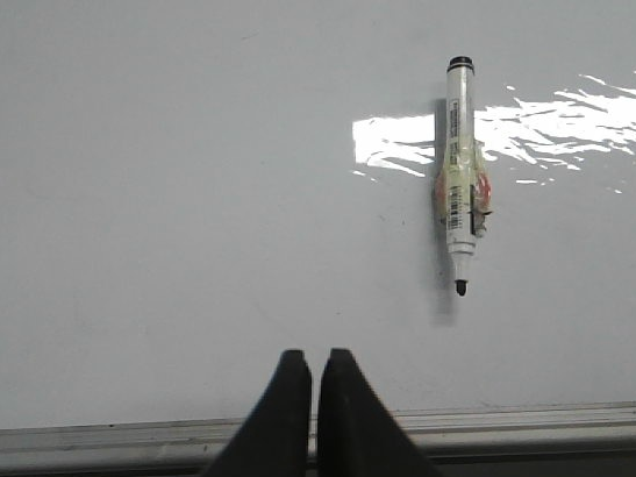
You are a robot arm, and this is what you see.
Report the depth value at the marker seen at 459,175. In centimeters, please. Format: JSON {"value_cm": 30.0}
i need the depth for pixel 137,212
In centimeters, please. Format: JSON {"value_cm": 32.5}
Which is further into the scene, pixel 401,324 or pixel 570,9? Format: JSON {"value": "pixel 570,9"}
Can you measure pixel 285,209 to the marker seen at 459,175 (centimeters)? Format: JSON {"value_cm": 9.7}
